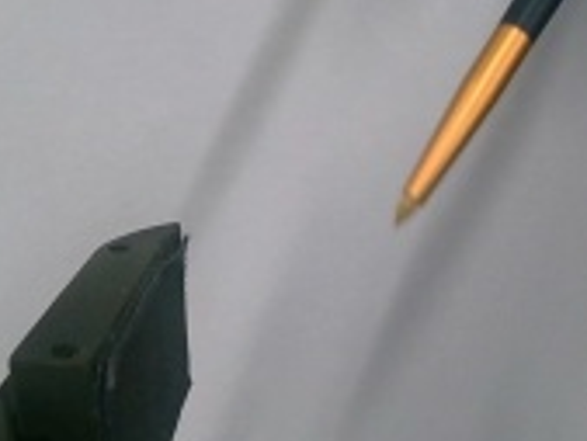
camera-nearest of point (460, 43) and point (39, 338): point (39, 338)
depth reading for point (314, 283): 195 mm
distance point (53, 397) to point (574, 428): 164 mm
est. distance point (39, 338) to point (314, 283): 123 mm
more remote of point (53, 397) and point (574, 428): point (574, 428)
point-to-point distance point (102, 432)–point (460, 43): 172 mm
